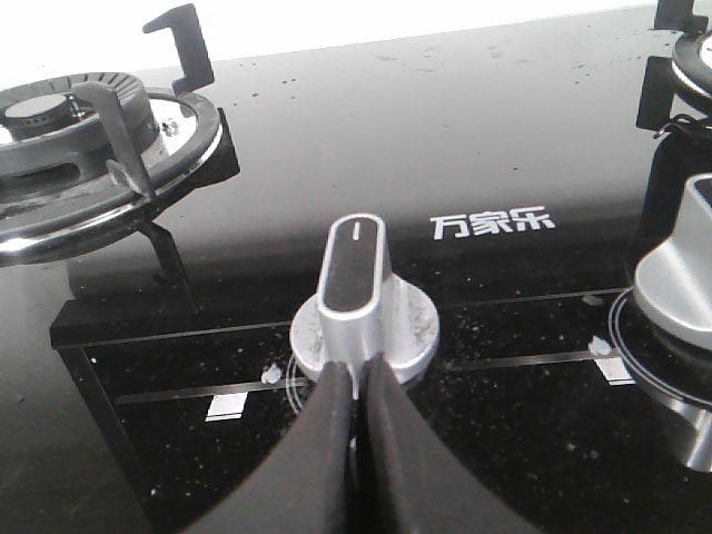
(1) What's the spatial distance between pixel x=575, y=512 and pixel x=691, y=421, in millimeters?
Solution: That's roughly 42 millimeters.
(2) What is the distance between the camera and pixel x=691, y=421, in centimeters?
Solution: It's about 14.3 centimeters away.
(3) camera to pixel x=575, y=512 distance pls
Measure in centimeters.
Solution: It's roughly 12.7 centimeters from the lens.
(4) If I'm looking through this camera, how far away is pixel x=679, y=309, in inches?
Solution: Looks like 5.9 inches.
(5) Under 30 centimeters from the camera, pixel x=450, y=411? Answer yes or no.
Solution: yes
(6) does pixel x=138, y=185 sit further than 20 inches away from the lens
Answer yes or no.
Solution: no
